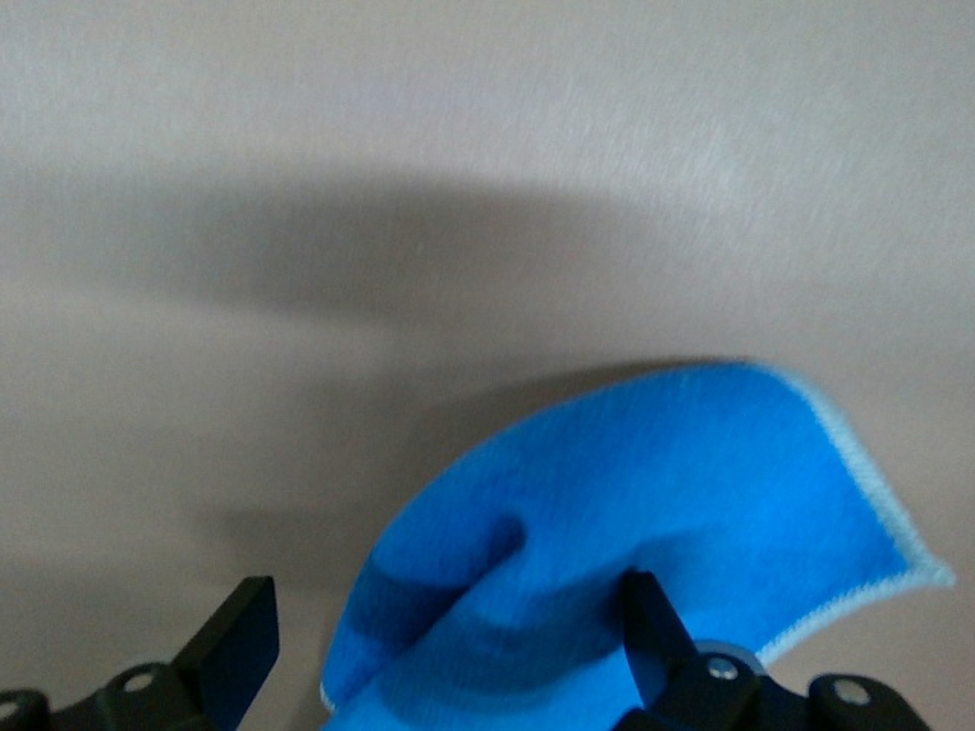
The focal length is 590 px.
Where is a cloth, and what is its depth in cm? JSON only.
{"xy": [610, 533], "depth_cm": 13.5}
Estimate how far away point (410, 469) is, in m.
0.17
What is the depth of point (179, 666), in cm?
11.2
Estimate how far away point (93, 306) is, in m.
0.16
